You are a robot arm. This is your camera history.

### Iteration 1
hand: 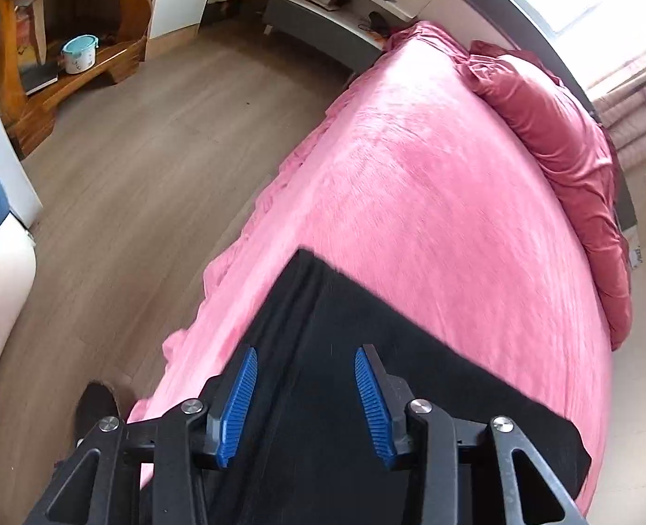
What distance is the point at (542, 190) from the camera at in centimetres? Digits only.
58.4
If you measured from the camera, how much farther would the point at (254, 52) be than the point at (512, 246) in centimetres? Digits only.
66.4
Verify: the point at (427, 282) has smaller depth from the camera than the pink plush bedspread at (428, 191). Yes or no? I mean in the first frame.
Yes.
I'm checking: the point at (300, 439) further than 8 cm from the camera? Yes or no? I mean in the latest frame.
Yes.

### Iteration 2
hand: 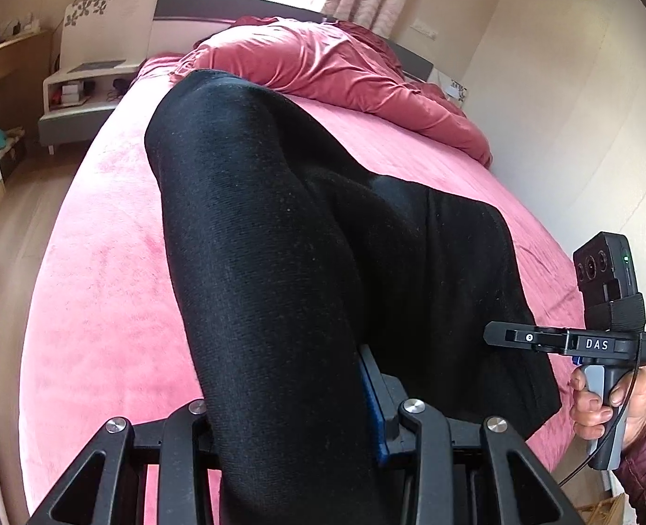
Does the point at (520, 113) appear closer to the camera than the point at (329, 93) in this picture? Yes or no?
No.
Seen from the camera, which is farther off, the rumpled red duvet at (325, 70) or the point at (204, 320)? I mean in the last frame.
rumpled red duvet at (325, 70)
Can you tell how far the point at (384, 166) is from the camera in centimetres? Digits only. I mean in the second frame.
64.7
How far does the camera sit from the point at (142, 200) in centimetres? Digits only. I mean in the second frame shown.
31.1
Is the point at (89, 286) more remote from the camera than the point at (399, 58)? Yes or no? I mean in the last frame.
No.
